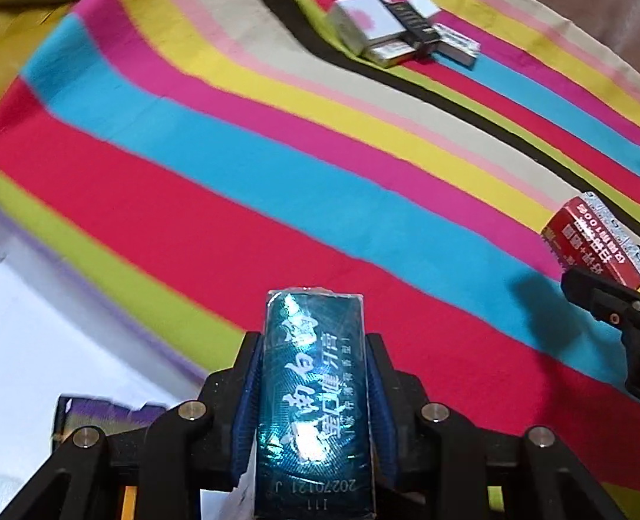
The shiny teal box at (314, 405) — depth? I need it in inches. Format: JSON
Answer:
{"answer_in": 3.6}
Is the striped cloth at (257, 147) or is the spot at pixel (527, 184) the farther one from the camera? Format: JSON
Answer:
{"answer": "spot at pixel (527, 184)"}
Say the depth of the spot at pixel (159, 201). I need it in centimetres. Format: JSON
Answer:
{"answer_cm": 18.0}
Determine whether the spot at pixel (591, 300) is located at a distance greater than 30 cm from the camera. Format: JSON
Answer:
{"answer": false}
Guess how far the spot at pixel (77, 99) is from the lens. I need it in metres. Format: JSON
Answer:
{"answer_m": 0.213}
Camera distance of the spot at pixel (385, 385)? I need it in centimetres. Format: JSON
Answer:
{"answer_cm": 8.7}
